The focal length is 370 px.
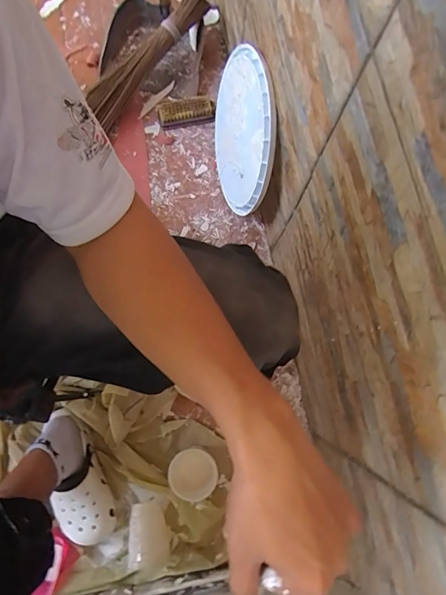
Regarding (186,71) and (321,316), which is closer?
(321,316)

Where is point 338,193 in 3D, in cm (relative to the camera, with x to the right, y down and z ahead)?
(13.4, -12.1, 43.8)

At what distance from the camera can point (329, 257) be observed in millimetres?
509

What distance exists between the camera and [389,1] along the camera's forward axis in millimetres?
280

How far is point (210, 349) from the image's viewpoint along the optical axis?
253 mm

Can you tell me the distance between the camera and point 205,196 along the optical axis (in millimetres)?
908

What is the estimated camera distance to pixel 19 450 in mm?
772

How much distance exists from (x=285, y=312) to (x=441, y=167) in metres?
0.161

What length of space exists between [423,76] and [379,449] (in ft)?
1.336

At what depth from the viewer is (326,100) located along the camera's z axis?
0.411 metres

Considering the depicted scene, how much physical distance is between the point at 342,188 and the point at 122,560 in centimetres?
81.1

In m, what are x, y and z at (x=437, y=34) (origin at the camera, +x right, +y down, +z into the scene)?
(0.138, -0.169, 0.241)

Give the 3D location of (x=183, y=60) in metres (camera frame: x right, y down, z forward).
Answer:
(-0.103, -0.612, 0.969)

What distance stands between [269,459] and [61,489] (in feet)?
2.107

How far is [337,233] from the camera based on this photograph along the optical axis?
0.463 metres

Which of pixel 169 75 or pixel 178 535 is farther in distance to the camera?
pixel 169 75

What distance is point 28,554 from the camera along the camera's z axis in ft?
1.614

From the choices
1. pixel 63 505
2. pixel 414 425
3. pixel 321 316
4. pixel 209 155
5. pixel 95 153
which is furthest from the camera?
pixel 209 155

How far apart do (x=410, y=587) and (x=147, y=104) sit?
1.059 meters

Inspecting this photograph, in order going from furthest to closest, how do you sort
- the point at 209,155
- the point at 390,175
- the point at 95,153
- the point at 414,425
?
the point at 209,155
the point at 414,425
the point at 390,175
the point at 95,153

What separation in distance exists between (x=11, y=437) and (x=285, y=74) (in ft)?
2.780

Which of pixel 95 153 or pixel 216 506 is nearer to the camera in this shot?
pixel 95 153

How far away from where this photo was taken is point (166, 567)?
74.1cm
